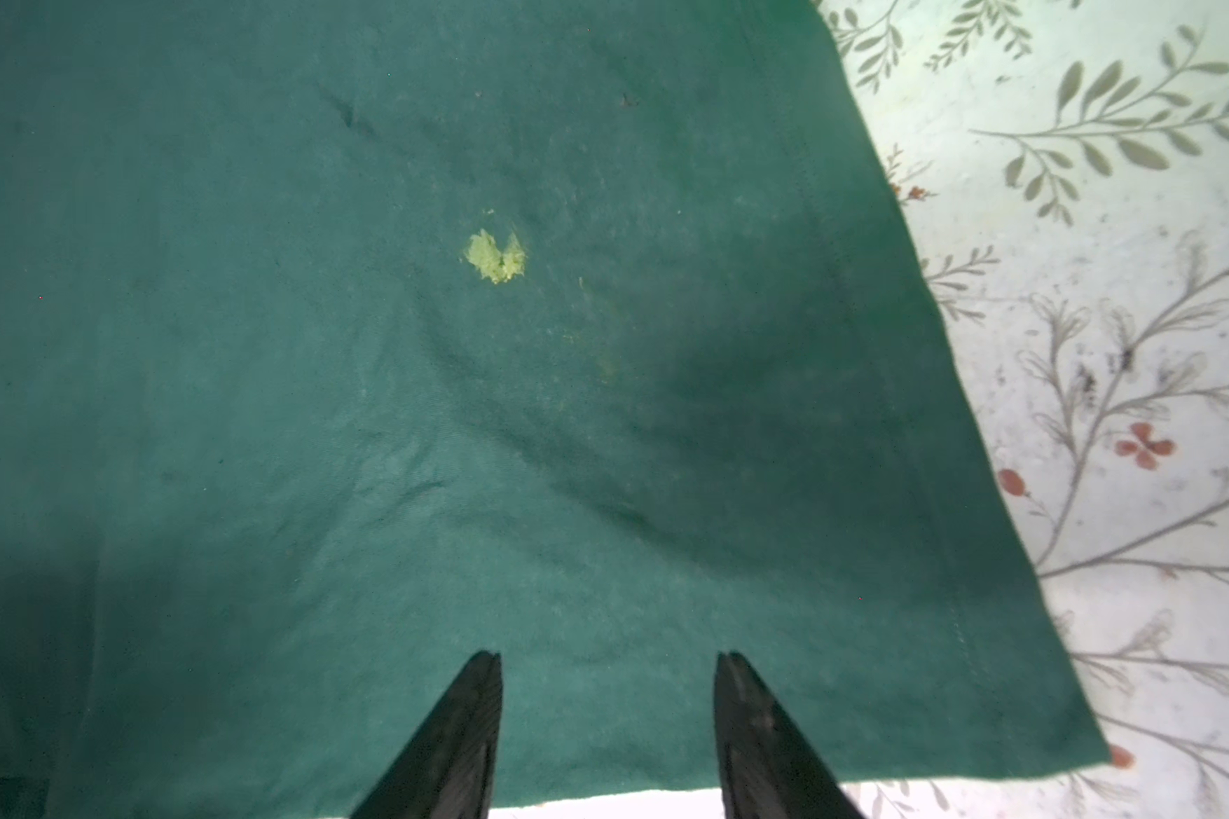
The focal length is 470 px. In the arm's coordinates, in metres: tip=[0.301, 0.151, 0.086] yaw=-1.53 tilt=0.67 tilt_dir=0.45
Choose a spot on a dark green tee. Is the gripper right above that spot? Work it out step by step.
Dark green tee: pixel (321, 462)
Spot straight below the gripper: (669, 592)
Gap right in the picture: about -0.153 m
Gap up in the picture: about 0.044 m
Picture right, in the arm's axes = (cos(yaw), sin(yaw)) = (cos(-1.53), sin(-1.53)) = (0.041, -0.999)
Picture up, in the arm's axes = (-sin(yaw), cos(yaw)) = (0.999, 0.041)
Move = gap right * picture right + gap up * picture up = -0.153 * (0.041, -0.999) + 0.044 * (0.999, 0.041) = (0.038, 0.155) m
New position = tip + move = (0.301, 0.151) + (0.038, 0.155) = (0.339, 0.306) m
Length of the move = sqrt(0.038^2 + 0.155^2) = 0.160 m
Lined up (within 0.02 m)? 0.160 >= 0.02, so no
